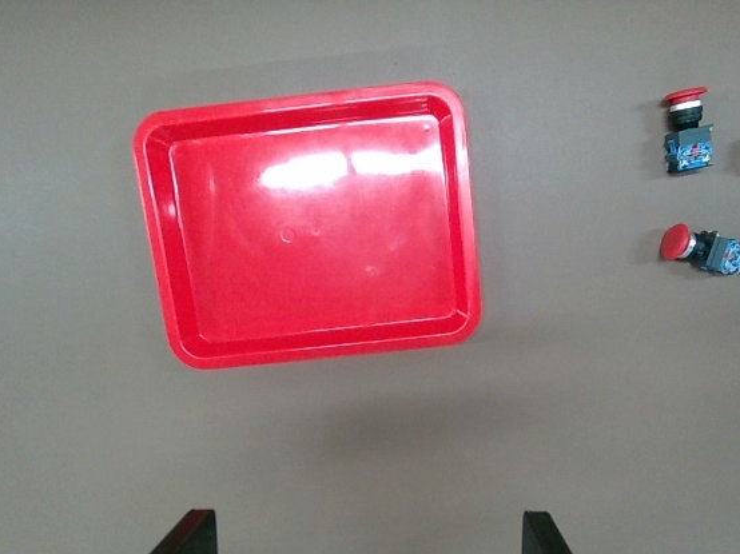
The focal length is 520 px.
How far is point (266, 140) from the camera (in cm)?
53.5
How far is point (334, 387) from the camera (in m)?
0.581
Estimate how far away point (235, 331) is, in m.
0.569
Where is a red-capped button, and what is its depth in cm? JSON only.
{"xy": [676, 239], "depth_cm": 53.4}
